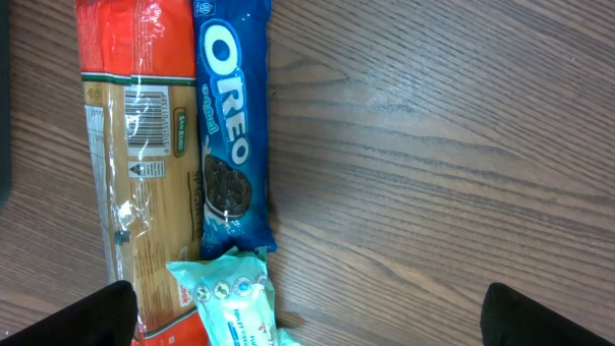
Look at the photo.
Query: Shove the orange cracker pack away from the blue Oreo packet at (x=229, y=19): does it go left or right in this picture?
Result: Left
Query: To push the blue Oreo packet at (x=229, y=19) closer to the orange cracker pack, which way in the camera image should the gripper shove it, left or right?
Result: Left
